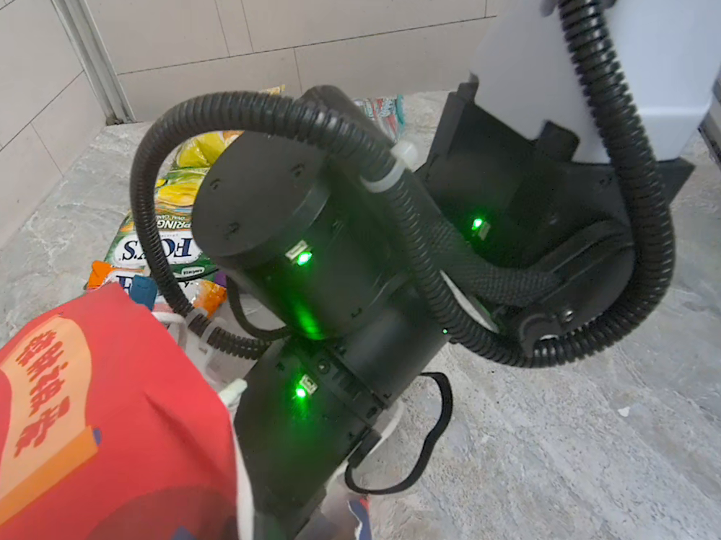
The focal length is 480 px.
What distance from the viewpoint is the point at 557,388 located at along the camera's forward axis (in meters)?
0.346

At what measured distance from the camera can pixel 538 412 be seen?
33.6 centimetres

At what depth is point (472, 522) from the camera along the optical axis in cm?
29.3

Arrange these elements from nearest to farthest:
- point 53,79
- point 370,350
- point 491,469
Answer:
point 370,350, point 491,469, point 53,79

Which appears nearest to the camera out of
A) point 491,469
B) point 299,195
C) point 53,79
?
point 299,195

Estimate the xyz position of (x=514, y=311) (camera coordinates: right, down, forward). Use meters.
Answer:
(0.051, 0.014, 0.187)

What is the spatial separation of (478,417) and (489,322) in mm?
167

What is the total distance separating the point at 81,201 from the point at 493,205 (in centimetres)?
54.9

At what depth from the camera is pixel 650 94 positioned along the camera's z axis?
0.172 meters

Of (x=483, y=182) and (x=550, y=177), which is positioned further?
(x=483, y=182)

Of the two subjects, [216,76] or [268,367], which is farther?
[216,76]

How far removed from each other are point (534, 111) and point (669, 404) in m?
0.226

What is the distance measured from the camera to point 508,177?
200 millimetres

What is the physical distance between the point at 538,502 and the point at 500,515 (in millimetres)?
22

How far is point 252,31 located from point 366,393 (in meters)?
0.622

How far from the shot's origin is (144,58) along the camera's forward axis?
707 mm

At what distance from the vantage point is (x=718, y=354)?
0.357m

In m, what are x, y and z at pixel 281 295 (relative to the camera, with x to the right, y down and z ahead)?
(-0.029, 0.009, 0.167)

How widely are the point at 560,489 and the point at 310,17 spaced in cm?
58.5

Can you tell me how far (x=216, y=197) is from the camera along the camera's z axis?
17.7 cm

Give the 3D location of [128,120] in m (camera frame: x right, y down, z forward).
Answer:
(-0.405, -0.243, 0.766)

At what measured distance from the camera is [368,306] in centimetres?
17.7

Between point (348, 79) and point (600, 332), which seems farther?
point (348, 79)
